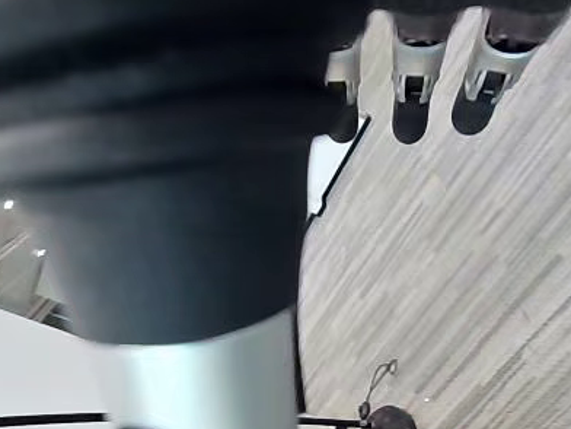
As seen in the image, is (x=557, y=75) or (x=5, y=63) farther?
(x=557, y=75)

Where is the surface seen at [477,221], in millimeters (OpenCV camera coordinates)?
(571, 18, 1247)

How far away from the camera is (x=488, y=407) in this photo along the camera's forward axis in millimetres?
883

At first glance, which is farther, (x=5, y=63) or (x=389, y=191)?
(x=389, y=191)

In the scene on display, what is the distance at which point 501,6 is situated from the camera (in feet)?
0.215

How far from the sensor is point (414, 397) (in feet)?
3.752

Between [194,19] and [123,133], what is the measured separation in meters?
0.013

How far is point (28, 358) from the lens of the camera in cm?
115.7

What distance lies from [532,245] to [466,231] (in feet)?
0.966

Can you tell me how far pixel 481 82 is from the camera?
0.411 ft

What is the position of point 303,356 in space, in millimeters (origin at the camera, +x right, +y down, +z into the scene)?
(89, 687, 2079)

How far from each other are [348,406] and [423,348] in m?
0.410

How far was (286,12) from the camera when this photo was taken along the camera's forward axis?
0.156ft

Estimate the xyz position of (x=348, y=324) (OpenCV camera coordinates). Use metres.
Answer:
(0.263, 0.456, 1.769)

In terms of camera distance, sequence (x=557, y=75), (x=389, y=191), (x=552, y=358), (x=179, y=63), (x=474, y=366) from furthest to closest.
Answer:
(x=389, y=191)
(x=557, y=75)
(x=474, y=366)
(x=552, y=358)
(x=179, y=63)

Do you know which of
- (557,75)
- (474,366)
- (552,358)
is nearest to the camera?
(552,358)

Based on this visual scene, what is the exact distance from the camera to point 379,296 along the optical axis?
1621mm

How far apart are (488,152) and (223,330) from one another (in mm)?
1475

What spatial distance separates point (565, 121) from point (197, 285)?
128.0 cm

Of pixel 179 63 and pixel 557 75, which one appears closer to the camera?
pixel 179 63

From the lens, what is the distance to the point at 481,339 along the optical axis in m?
1.007

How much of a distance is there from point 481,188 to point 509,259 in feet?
1.084

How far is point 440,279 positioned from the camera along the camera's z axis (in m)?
1.293
